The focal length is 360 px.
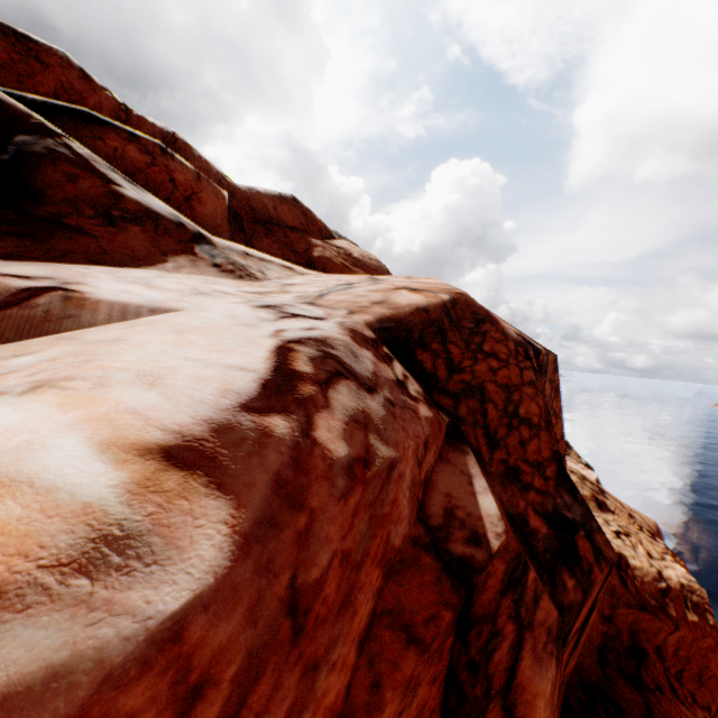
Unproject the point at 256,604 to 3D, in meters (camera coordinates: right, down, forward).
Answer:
(-0.47, 1.12, 1.63)

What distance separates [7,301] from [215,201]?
439 inches

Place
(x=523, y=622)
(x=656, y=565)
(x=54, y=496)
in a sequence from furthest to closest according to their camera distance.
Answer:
(x=656, y=565)
(x=523, y=622)
(x=54, y=496)

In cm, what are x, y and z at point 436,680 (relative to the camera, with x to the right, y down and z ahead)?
(68, 278, 311)

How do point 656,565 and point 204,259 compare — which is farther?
point 656,565

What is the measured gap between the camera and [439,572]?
3395mm

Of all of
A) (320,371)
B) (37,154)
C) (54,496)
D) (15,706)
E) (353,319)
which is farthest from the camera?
(37,154)

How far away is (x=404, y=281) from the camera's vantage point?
878 cm

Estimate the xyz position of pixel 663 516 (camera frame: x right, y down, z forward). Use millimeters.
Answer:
(44357, 22955, 52281)

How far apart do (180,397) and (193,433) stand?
0.44m

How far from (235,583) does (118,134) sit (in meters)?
14.1

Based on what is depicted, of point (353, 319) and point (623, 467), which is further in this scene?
point (623, 467)

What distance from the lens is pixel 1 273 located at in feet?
16.2

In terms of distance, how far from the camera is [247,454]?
6.85 ft

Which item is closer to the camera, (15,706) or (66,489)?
(15,706)

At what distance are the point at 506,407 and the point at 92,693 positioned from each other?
592 centimetres

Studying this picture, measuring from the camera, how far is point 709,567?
40.1 m

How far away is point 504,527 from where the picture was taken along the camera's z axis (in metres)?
3.91

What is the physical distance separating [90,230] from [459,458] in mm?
8247

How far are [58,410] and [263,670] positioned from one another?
5.89 ft

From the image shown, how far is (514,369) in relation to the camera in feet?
21.6

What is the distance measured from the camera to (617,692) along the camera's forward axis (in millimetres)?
8258

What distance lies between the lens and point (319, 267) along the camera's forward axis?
1872 cm
